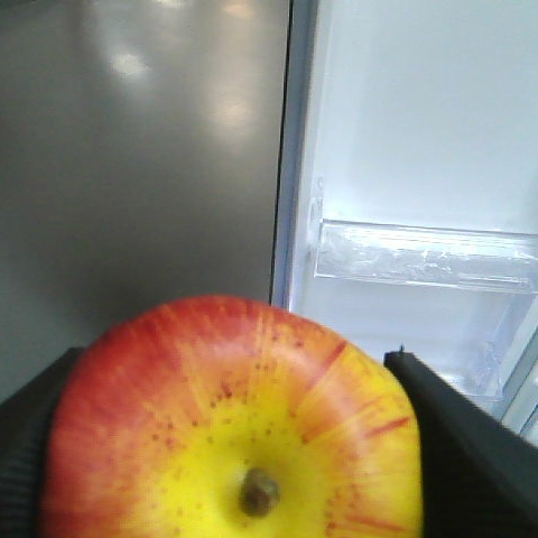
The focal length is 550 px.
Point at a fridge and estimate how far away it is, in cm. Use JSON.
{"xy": [439, 204], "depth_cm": 64.2}
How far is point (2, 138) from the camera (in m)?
2.201
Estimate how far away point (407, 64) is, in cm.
53.7
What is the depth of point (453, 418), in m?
0.092
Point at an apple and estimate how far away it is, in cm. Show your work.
Position in the image: (218, 417)
Opposite edges: (54, 416), (414, 416)
Size in the image = 414 - 54 = 360 px
True size ≈ 6.2 cm
Depth = focal length * true size / size in the image = 550 * 6.2 / 360 = 9.5 cm
